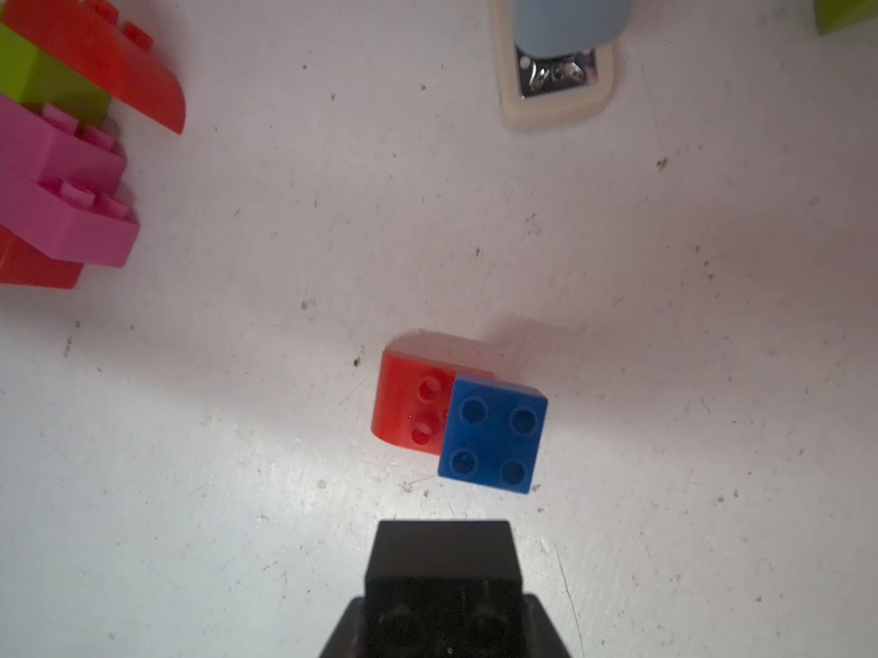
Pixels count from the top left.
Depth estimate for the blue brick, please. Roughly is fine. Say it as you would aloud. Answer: fourteen centimetres
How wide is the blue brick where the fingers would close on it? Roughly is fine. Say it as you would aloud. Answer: three centimetres
